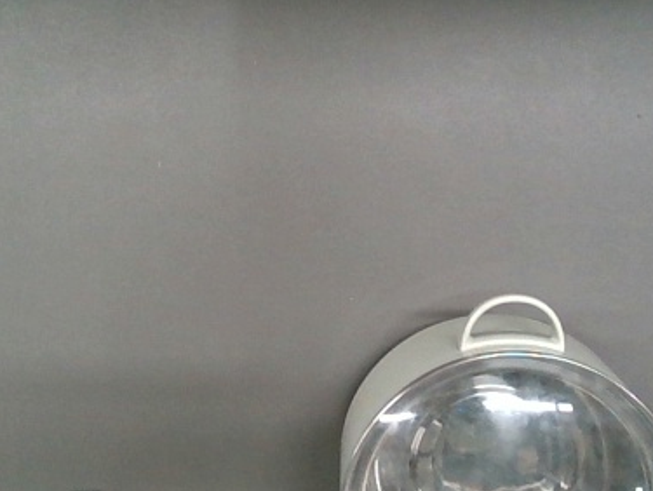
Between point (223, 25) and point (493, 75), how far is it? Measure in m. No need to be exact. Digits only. 0.23
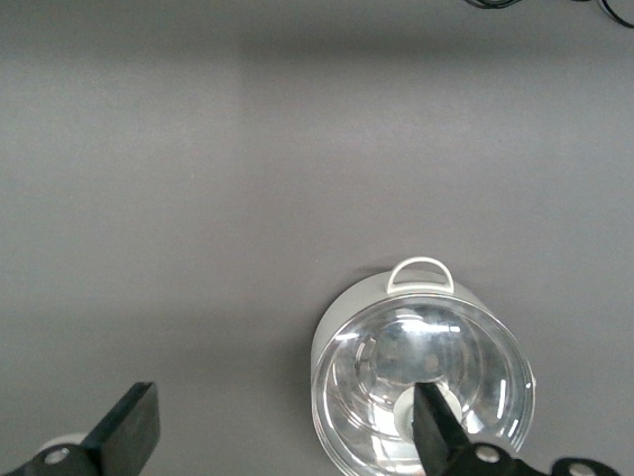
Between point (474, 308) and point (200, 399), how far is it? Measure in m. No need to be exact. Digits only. 0.40
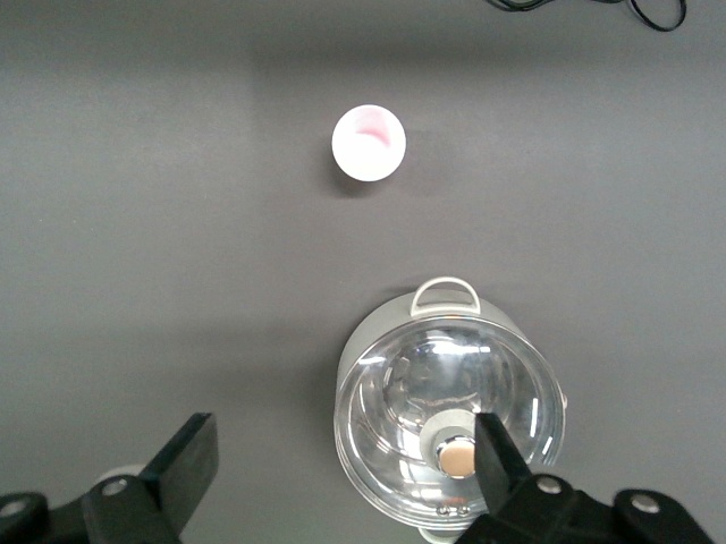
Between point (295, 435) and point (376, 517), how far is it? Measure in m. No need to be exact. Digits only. 0.17
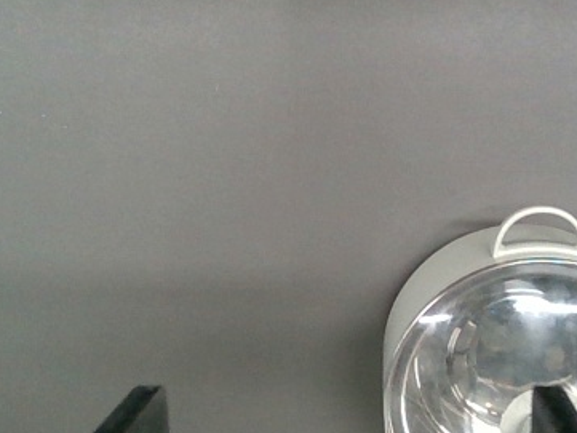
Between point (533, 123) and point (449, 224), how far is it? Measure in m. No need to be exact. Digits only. 0.12
